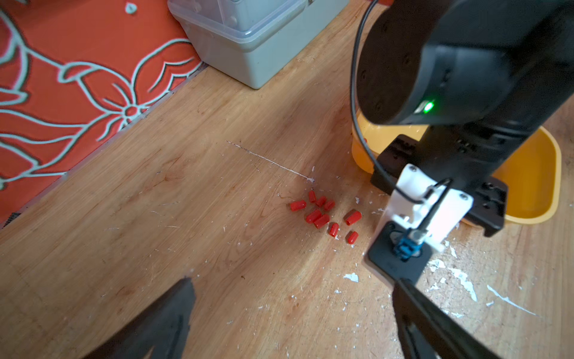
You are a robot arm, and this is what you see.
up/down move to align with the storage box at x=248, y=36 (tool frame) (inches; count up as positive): 5
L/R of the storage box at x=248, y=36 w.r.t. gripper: left
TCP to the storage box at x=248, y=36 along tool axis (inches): 13
